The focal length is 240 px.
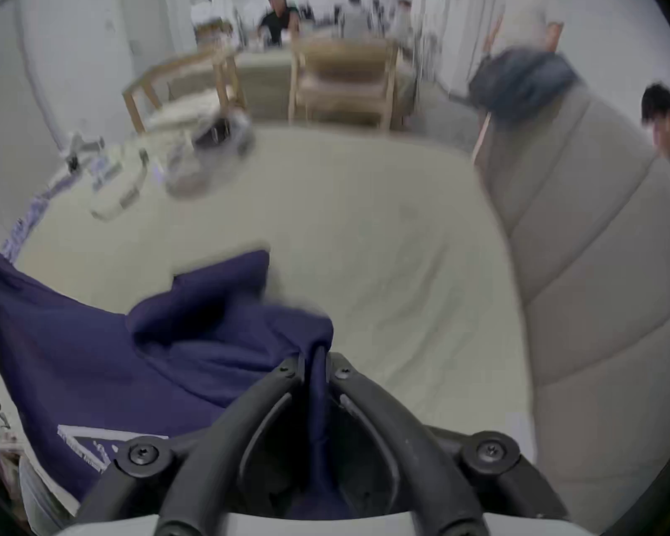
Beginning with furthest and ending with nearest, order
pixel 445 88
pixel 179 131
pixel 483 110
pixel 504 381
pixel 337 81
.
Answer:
pixel 445 88 > pixel 337 81 > pixel 179 131 > pixel 483 110 > pixel 504 381

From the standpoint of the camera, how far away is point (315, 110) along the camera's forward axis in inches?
43.93

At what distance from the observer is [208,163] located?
0.458 metres

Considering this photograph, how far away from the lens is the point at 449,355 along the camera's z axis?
329mm

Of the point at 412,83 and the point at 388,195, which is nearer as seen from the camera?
the point at 388,195

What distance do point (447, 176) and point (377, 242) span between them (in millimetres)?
331

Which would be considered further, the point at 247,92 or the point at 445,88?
the point at 445,88

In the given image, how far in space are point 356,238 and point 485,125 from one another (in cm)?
51.8

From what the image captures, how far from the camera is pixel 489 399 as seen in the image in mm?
290

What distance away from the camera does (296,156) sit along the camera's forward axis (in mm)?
563

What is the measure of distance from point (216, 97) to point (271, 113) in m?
0.676

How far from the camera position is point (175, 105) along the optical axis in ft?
3.052

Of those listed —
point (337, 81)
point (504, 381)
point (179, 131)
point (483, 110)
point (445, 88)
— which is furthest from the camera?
point (445, 88)

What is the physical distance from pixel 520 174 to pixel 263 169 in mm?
591

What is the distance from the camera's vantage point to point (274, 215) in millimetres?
449

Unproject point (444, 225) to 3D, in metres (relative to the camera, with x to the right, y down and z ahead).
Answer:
(0.234, -0.086, 0.467)

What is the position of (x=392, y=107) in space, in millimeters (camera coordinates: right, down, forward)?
(316, -837, 1045)

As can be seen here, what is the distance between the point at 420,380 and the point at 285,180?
47.7 cm

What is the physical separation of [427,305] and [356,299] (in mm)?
119

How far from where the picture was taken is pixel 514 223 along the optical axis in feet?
1.341

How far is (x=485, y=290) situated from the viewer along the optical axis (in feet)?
1.285

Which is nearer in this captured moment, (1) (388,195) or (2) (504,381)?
(2) (504,381)

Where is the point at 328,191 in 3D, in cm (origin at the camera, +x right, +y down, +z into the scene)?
(-1.4, -16.4, 49.4)
